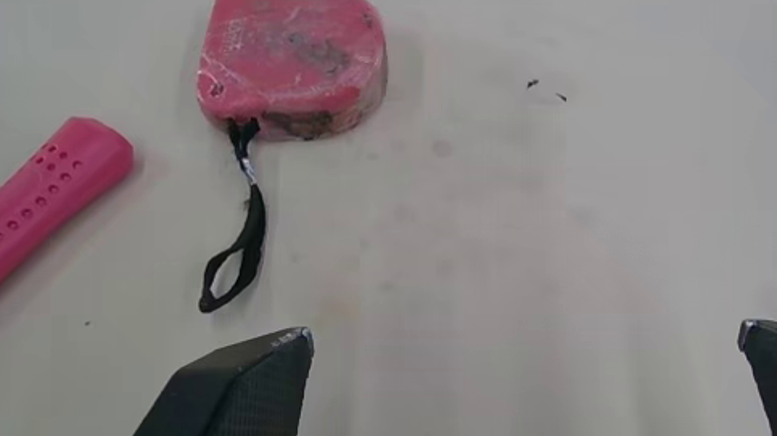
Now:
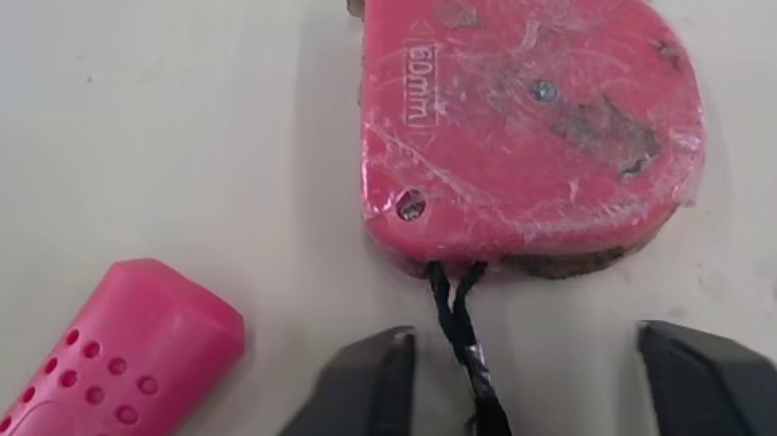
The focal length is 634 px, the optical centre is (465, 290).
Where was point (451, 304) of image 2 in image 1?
[240, 143]
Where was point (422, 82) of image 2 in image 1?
[233, 35]
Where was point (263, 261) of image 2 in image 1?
[150, 128]
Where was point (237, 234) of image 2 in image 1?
[138, 116]
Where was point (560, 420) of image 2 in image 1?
[294, 199]
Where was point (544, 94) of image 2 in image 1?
[295, 39]
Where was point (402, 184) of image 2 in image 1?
[213, 79]
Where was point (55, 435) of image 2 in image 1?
[32, 184]
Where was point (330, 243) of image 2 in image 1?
[188, 122]
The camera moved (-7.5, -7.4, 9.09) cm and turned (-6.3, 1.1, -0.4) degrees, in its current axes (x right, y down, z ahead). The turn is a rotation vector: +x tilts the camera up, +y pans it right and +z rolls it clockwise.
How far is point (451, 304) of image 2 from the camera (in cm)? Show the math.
In image 1: (240, 143)
Lens distortion: small
With the camera's turn undone = (240, 143) rotated by (6.3, -1.1, 0.4) degrees = (220, 64)
Disparity in y = 64 - 304 = -240 px
Pixels from centre = 64 - 290 = -226 px
Depth = (focal length · move down - pixels from centre · move ahead) / disparity = (634 · (-7.4) - (-226) · 9.09) / (-240) = (-4691.6 - (-2054.34)) / (-240) = -2637.26 / (-240) = 11.0 cm
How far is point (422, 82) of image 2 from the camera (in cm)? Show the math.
In image 1: (233, 35)
Lens distortion: small
With the camera's turn undone = (233, 35) rotated by (6.3, -1.1, 0.4) degrees = (208, -54)
Disparity in x = 208 - 422 = -214 px
Pixels from centre = 208 - 465 = -257 px
Depth = (focal length · move right - pixels from centre · move ahead) / disparity = (634 · (-7.5) - (-257) · 9.09) / (-214) = (-4755 - (-2336.13)) / (-214) = -2418.87 / (-214) = 11.3 cm
